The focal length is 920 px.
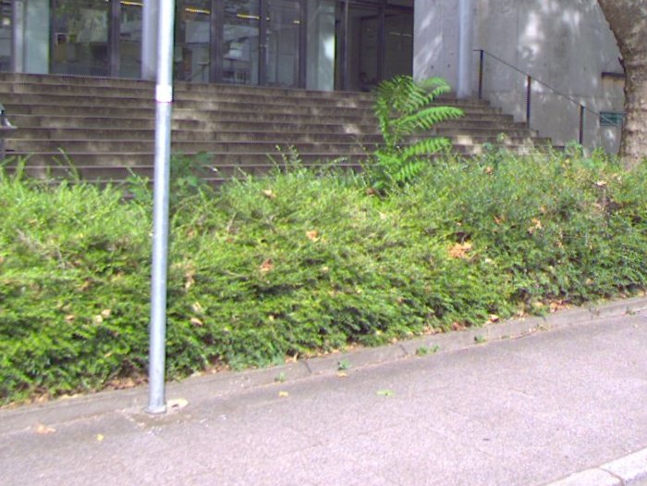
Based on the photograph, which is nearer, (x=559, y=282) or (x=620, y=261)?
(x=559, y=282)

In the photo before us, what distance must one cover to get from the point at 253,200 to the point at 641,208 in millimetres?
3422

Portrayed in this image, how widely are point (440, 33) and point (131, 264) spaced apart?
54.2 ft

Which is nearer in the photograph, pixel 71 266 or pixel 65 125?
pixel 71 266

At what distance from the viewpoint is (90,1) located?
30667 millimetres

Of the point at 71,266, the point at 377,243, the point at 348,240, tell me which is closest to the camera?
the point at 71,266

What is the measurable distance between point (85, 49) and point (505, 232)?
18.2 metres

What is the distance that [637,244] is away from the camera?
300 inches

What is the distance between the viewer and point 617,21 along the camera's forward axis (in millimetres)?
9202

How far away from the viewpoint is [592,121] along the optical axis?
2048 centimetres

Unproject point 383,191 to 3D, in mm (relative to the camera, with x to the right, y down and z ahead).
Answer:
(542, -450, 8307)

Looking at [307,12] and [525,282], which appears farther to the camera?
[307,12]

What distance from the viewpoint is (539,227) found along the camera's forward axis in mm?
7134

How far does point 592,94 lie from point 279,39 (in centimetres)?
915

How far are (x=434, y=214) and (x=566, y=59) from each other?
46.6 ft

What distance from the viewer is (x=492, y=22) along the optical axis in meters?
19.6

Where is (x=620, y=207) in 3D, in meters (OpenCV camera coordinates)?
(2.49, -0.28, 7.66)

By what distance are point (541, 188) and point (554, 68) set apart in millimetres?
12956

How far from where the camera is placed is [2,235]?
200 inches

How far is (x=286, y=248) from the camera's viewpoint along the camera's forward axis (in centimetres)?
591

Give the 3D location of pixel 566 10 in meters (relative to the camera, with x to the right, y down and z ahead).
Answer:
(5.31, -4.87, 19.56)

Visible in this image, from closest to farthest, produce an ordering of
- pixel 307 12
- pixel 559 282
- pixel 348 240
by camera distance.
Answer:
1. pixel 348 240
2. pixel 559 282
3. pixel 307 12

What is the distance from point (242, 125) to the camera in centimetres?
1395
